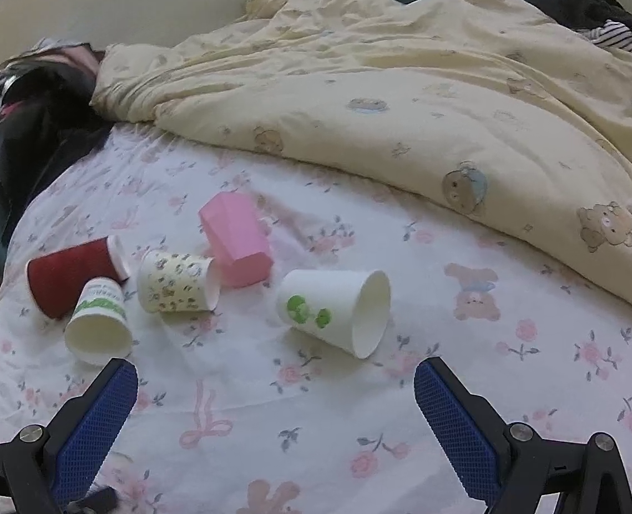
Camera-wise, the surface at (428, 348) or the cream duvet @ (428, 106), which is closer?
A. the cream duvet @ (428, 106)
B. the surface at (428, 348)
B. the surface at (428, 348)
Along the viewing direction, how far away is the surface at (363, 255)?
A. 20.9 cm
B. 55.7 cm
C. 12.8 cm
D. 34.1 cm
D. 34.1 cm
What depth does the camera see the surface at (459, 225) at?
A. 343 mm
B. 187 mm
A. 343 mm
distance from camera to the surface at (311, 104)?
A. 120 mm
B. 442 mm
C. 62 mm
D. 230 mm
B. 442 mm
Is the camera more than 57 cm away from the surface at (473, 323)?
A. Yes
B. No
B. No
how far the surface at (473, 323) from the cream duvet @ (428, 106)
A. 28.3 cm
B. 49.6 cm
A. 28.3 cm
